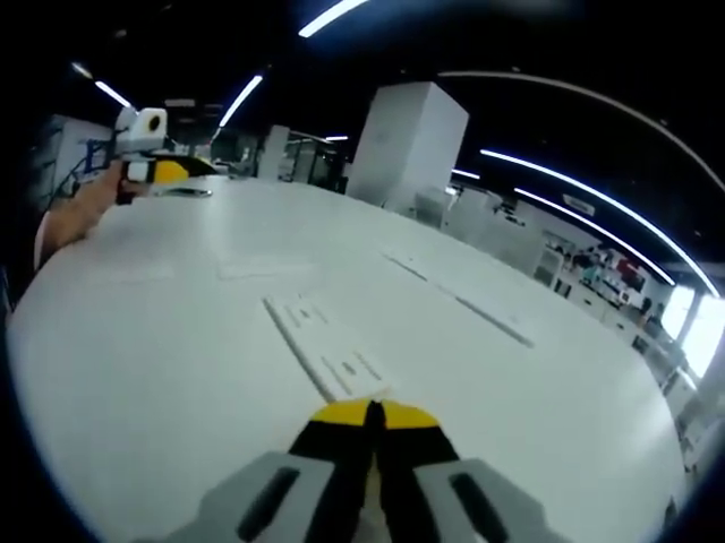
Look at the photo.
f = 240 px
How far does the spot at pixel (293, 261) lie from the point of view of this shot?
[A] 0.154 m
[B] 0.472 m
[C] 0.270 m
[D] 0.825 m
[C]
What distance separates the spot at pixel (213, 380) from the camera?
[A] 0.048 m
[B] 0.099 m
[B]
What's the straight distance from the spot at pixel (301, 167) over to the spot at pixel (333, 266)?
[A] 5.803 m
[B] 4.062 m
[C] 2.843 m
[D] 8.292 m
[A]
What's the camera's distance to the spot at pixel (333, 266)?
[A] 0.292 m
[B] 0.037 m
[C] 0.074 m
[D] 0.147 m
[A]
Tell me how far into the scene the spot at pixel (315, 387) sits, measured from the camera.
[A] 0.646 m
[B] 0.371 m
[C] 0.213 m
[D] 0.122 m
[D]
How far does the camera sit from the spot at pixel (176, 299)?
[A] 0.141 m
[B] 0.652 m
[C] 0.303 m
[A]
What is the distance between the camera and the spot at pixel (301, 167)?
[A] 5.044 m
[B] 2.529 m
[C] 1.268 m
[D] 0.636 m
[A]
What is the true 3D distance from the spot at pixel (315, 387) to the spot at pixel (293, 261)?
[A] 0.099 m
[B] 0.181 m
[B]
